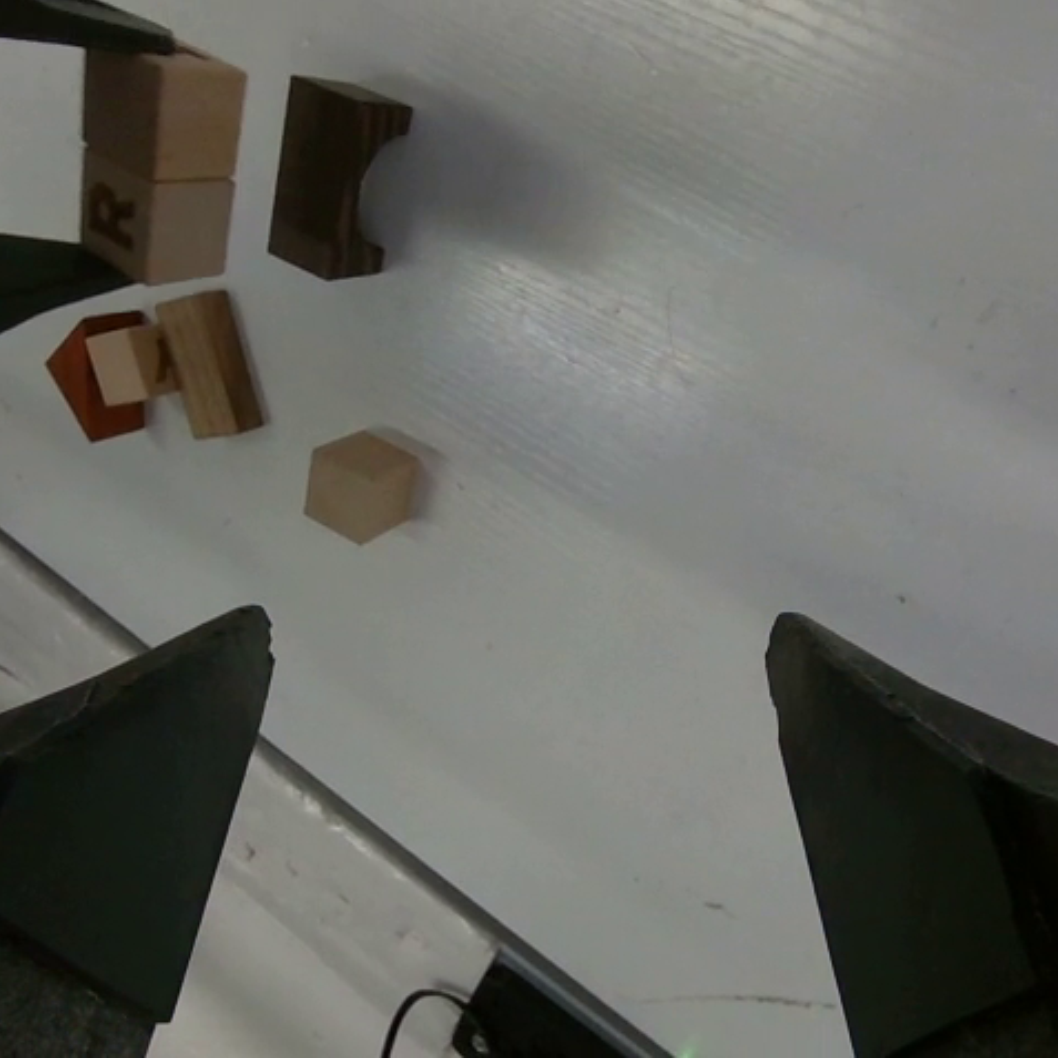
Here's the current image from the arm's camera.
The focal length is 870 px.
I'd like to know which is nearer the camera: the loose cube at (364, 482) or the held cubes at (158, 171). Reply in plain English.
The held cubes is closer to the camera.

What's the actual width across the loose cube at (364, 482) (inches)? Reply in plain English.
Close to 1.7 in.

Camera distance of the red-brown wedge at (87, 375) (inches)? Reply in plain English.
Estimated at 15.0 in.

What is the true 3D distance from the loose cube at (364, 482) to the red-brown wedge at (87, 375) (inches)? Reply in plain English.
The distance is about 6.1 in.

